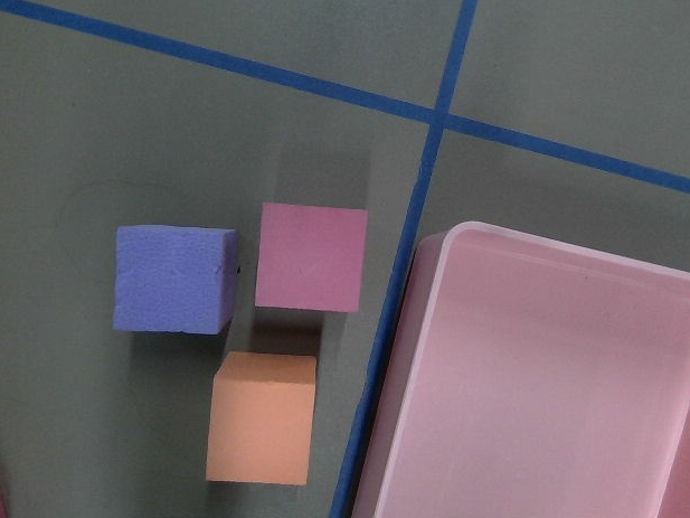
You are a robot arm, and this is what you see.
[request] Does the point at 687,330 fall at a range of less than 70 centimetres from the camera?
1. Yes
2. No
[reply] 1. Yes
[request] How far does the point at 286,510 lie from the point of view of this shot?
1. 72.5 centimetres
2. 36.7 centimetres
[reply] 2. 36.7 centimetres
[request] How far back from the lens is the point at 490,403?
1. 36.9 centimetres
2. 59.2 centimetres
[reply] 1. 36.9 centimetres
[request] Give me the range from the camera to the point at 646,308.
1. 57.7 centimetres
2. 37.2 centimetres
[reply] 2. 37.2 centimetres
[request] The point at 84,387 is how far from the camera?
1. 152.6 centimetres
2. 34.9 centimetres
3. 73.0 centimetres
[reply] 2. 34.9 centimetres
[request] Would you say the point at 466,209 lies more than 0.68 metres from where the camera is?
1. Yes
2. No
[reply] 2. No
